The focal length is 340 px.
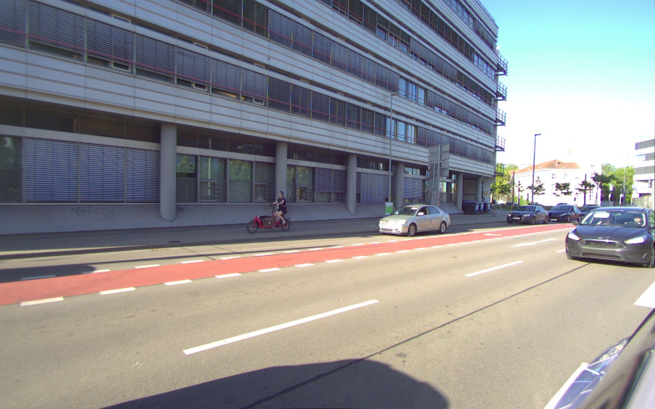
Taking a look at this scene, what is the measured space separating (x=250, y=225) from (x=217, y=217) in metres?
2.31

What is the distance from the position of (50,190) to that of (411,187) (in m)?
24.3

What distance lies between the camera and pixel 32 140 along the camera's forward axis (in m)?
11.5

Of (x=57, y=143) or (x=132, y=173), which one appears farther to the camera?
(x=132, y=173)

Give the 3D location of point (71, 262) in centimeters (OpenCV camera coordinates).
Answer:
(-604, 144, 814)

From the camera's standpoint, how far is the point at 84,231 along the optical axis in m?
11.9

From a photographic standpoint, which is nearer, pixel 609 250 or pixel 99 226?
pixel 609 250

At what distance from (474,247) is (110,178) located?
538 inches

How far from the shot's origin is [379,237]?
14554 mm

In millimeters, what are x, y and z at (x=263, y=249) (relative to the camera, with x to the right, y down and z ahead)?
(-1884, 1490, 10753)

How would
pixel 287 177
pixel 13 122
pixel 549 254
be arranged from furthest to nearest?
1. pixel 287 177
2. pixel 13 122
3. pixel 549 254

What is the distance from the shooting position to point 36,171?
11.6 metres

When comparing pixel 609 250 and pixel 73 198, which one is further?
pixel 73 198

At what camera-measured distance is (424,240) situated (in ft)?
45.1

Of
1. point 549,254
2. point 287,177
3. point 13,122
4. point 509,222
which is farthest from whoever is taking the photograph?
point 509,222

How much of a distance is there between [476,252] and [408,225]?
518 cm

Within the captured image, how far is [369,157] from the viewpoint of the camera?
980 inches

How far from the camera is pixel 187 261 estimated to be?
8.46 metres

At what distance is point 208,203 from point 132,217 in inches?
133

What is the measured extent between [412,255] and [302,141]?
10686 millimetres

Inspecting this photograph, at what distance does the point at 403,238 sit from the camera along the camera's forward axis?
1426 cm

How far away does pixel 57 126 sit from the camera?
474 inches

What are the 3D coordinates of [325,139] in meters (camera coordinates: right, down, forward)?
(0.13, -3.40, 19.69)
